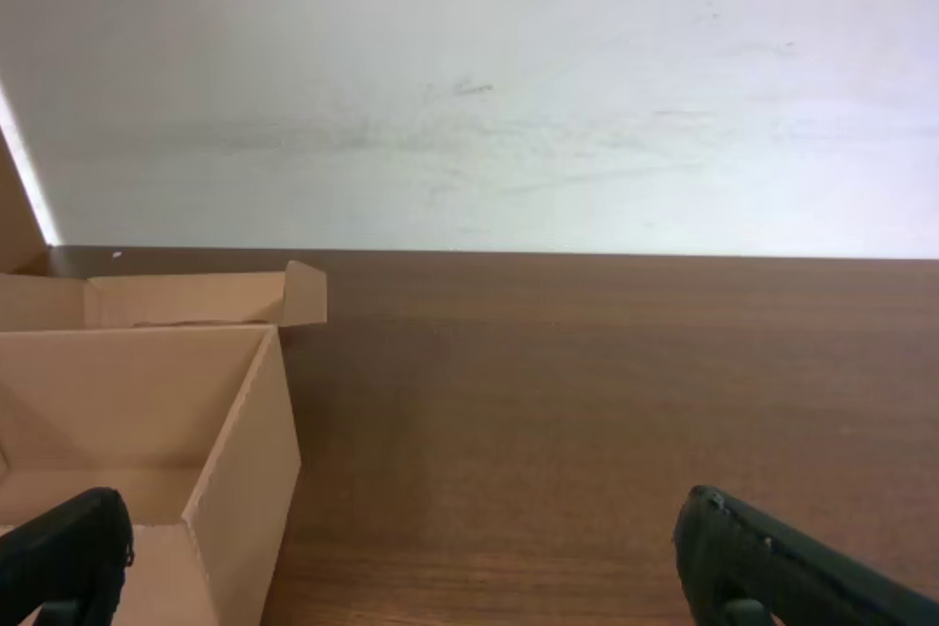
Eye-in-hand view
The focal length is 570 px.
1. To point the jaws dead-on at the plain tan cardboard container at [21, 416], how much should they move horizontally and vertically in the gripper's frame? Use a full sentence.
To line the gripper up with the plain tan cardboard container at [21, 416] in its own frame, it should move 0.230 m to the left and 0.129 m down.
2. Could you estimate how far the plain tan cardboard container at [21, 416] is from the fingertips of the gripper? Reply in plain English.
Straight-line range from the fingertips to the plain tan cardboard container: 0.331 m.
